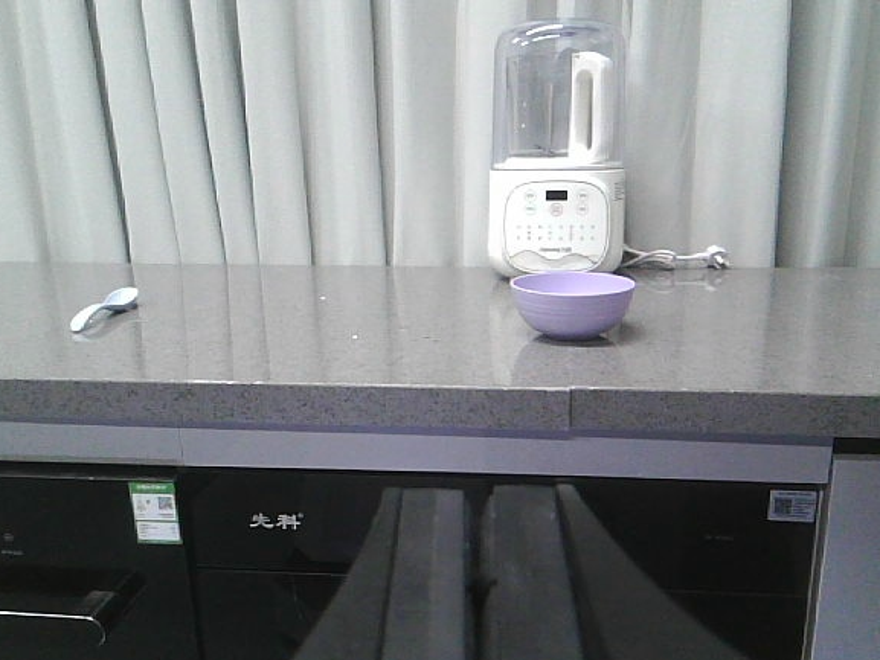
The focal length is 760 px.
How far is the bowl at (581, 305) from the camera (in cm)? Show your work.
Actual size ≈ 11.7 cm
Edge pixels: (516, 305), (629, 305)
Size in pixels = 629 - 516 = 113 px
Distance from the camera = focal length · actual size / size in pixels = 760 · 11.7 / 113 = 78.7 cm
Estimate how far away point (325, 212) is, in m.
1.321
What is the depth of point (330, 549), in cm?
74.1
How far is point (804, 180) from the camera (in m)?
1.225
